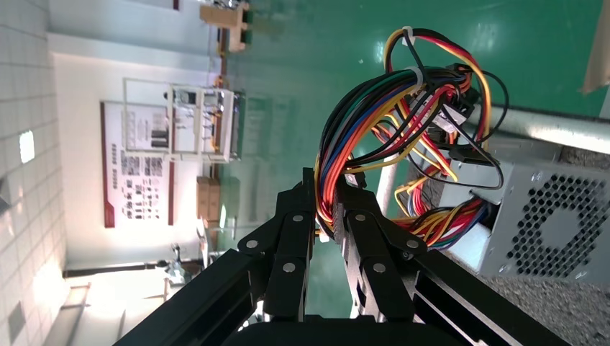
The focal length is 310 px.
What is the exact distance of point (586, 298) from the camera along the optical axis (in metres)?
0.40

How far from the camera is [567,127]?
0.34 meters

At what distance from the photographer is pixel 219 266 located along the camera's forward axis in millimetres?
99

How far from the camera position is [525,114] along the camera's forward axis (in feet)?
1.26

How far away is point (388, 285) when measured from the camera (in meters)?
0.09

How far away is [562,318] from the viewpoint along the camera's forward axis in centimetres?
41.8

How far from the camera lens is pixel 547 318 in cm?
43.3

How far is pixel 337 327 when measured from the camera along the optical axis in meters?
0.07

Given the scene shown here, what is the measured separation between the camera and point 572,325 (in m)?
0.41
